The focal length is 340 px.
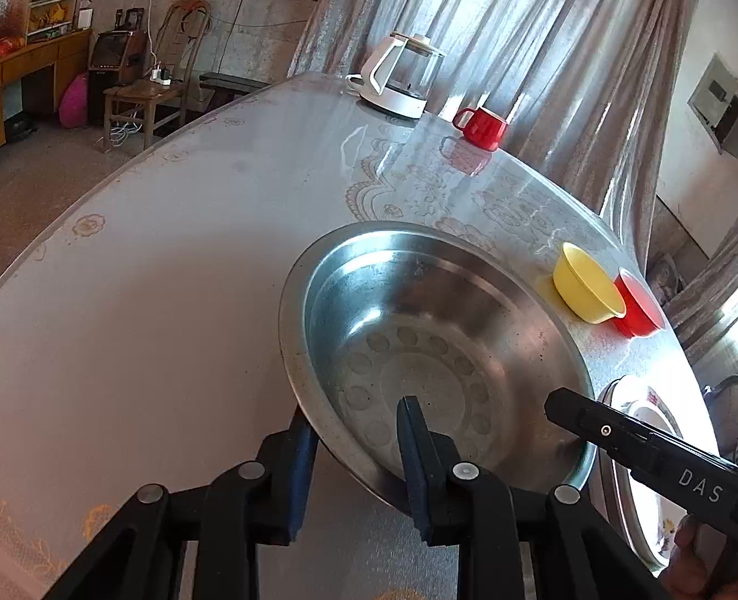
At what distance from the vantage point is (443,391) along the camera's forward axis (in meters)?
0.18

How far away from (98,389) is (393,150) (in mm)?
445

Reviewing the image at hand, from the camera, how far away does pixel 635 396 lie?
21.6cm

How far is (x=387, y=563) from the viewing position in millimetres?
119

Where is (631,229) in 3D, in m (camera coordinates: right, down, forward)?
(1.649, -0.464, 1.626)

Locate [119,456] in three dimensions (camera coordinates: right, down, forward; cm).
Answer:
(-10.6, 6.6, 10.5)

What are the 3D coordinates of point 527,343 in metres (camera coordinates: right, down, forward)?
(0.100, 0.027, 0.196)

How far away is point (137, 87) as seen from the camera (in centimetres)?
131.9

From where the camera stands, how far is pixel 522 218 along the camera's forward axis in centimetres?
47.9

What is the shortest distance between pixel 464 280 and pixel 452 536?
0.522 feet

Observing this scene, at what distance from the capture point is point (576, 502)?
0.203ft

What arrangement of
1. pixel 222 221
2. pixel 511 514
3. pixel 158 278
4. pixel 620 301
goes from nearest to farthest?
1. pixel 511 514
2. pixel 158 278
3. pixel 222 221
4. pixel 620 301

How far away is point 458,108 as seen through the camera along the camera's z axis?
1.63 m

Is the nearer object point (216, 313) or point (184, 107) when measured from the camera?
point (216, 313)

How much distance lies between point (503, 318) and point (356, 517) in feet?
0.47

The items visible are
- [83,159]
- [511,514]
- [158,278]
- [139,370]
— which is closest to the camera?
[511,514]

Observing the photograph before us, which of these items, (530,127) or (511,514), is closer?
(511,514)

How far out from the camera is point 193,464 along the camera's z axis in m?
0.12

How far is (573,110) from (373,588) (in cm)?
206.0

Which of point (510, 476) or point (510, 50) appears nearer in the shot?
point (510, 476)

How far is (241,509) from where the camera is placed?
0.196ft

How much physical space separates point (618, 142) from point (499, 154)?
131.2cm

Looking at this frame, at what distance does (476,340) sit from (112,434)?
20.8 cm
